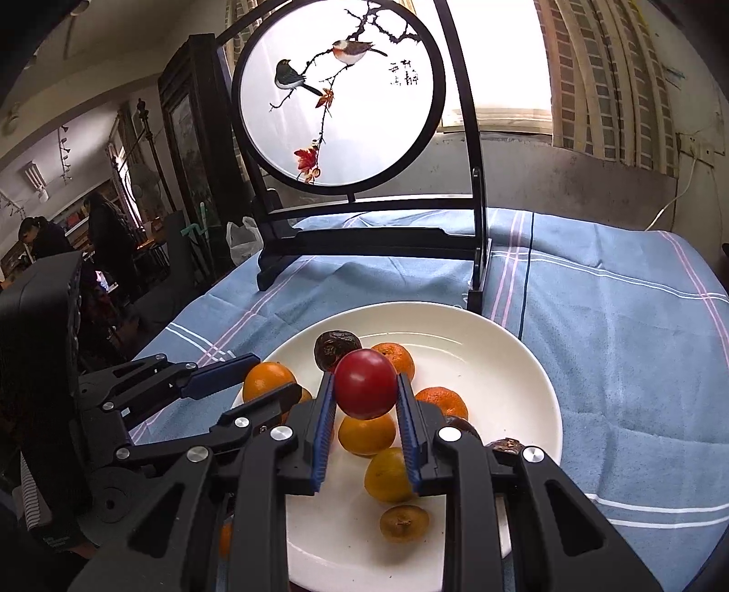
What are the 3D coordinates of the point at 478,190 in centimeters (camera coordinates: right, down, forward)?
(12.0, -12.7, 26.3)

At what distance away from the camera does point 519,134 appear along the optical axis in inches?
26.76

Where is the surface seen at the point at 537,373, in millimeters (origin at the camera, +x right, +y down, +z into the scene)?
(126, 47, 176)

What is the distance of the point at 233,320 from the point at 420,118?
1.211 feet

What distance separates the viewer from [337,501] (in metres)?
0.162

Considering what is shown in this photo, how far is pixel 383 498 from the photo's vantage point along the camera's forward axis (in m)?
0.141

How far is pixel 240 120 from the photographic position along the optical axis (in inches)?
12.40

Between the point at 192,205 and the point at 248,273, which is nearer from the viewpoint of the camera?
the point at 248,273

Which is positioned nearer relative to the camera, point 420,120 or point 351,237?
point 420,120

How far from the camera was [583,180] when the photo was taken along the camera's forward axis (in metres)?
0.641

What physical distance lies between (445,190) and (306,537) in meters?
1.051

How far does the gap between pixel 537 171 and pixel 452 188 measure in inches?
12.81

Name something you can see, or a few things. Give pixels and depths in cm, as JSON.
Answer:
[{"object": "orange", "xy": [267, 378], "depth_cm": 16.0}, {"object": "plate", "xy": [501, 360], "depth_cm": 20.8}, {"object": "red fruit", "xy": [365, 384], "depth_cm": 10.8}]

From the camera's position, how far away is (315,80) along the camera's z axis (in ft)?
0.843

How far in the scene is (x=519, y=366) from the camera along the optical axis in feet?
0.631

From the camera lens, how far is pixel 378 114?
0.886 ft

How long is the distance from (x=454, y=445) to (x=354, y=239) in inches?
13.99

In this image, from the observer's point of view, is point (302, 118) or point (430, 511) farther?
point (302, 118)
